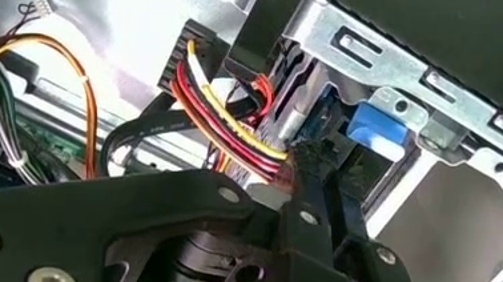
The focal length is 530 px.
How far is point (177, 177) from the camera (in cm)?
10.7
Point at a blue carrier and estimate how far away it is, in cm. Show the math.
Location: (378, 125)
Edge pixels: (351, 116), (404, 145)
Size in the image = √((404 - 351)² + (145 - 116)²) = 60 px
Physical size ≈ 1.6 cm
Depth = focal length × physical size / size in the image = 530 × 1.6 / 60 = 14.1 cm
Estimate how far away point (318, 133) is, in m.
0.157
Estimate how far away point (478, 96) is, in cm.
13.1
